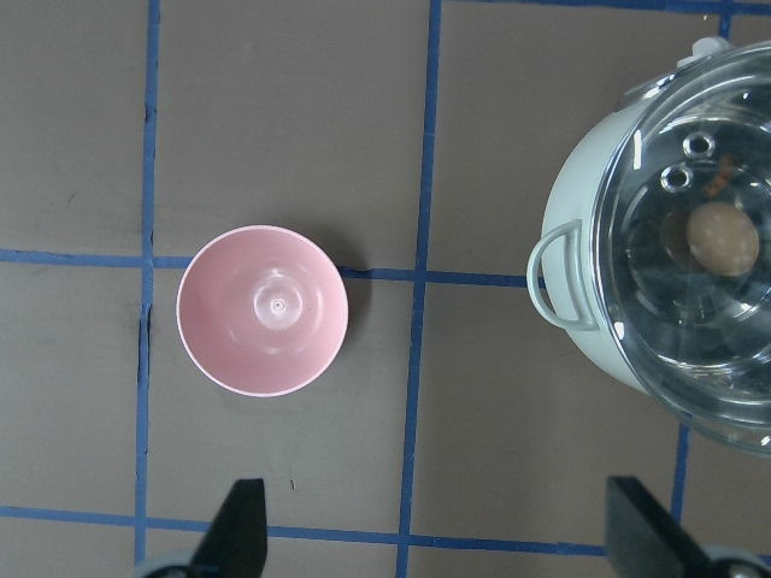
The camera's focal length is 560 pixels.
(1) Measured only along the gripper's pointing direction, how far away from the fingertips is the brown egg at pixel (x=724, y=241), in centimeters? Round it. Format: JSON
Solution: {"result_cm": 27}
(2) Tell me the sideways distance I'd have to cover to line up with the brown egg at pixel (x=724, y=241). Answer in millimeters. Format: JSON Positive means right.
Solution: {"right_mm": 243}
